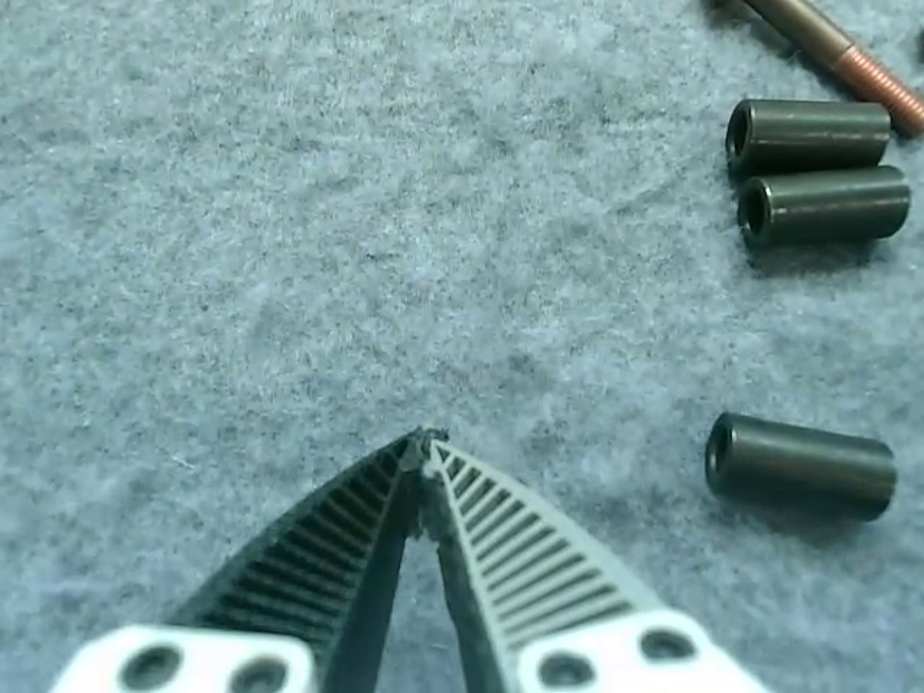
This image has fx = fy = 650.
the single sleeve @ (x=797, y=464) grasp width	1.7 cm
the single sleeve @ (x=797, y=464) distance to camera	13.8 cm
